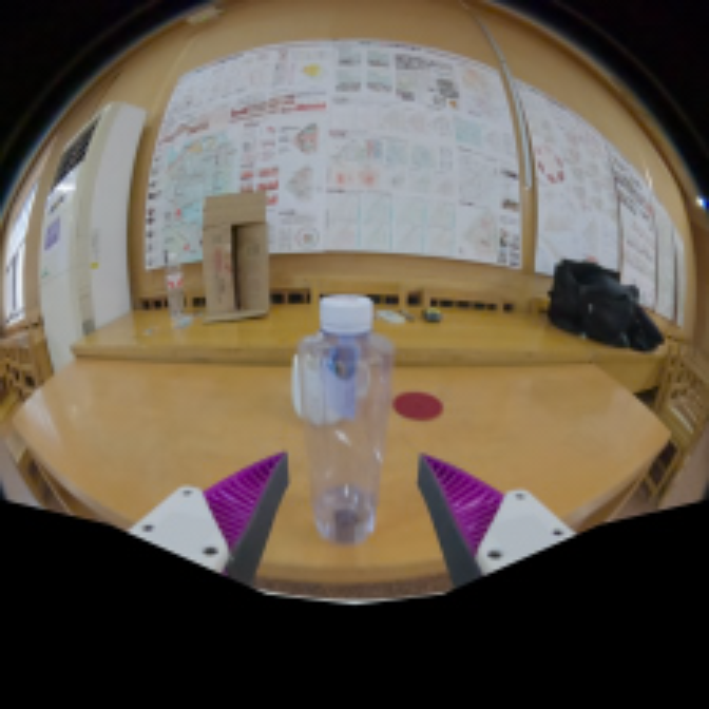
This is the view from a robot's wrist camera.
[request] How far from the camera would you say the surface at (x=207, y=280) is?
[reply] approx. 31 inches
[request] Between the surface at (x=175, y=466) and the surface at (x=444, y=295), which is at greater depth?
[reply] the surface at (x=444, y=295)
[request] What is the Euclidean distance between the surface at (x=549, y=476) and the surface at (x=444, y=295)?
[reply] approx. 34 inches
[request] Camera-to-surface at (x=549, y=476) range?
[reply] approx. 11 inches
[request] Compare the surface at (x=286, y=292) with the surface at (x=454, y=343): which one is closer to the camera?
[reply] the surface at (x=454, y=343)
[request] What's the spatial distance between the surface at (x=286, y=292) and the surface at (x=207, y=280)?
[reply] approx. 13 inches
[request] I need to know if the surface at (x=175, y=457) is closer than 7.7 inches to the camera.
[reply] no
